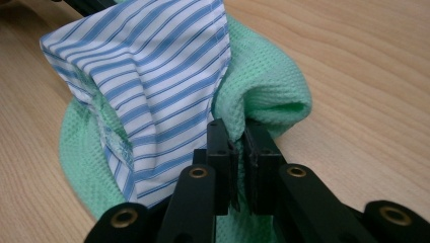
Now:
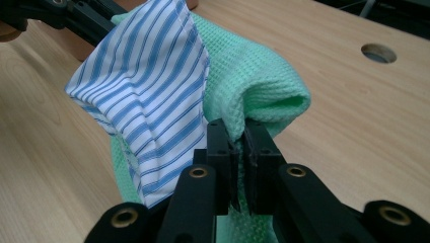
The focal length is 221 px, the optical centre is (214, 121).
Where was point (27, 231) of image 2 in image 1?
[20, 108]
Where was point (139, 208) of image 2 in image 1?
on the gripper
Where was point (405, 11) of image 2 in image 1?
out of view
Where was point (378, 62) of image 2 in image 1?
out of view
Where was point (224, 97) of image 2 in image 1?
moved
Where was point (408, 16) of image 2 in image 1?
out of view
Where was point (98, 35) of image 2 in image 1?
moved
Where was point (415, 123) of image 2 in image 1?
out of view
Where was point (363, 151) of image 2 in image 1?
out of view
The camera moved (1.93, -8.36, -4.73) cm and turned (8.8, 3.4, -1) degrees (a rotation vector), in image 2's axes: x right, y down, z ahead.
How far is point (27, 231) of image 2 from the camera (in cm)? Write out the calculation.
In image 1: (20, 108)
Lens distortion: small
With the camera's turn undone = (20, 108) rotated by (-8.8, -3.4, 1) degrees = (-5, 139)
Parallax in y = 139 − 231 = -92 px
Pixels from centre = 139 − 121 = 18 px
Depth = (focal length × move down − pixels from centre × move ahead) ÷ parallax = (221 × (-8.36) − 18 × (-4.73)) ÷ (-92) = (-1847.56 − (-85.14)) ÷ (-92) = -1762.42 ÷ (-92) = 19.2 cm
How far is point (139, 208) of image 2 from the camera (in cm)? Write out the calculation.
In image 1: it moves with the camera, so can't triangulate
Estimated depth ≈ 5.7 cm
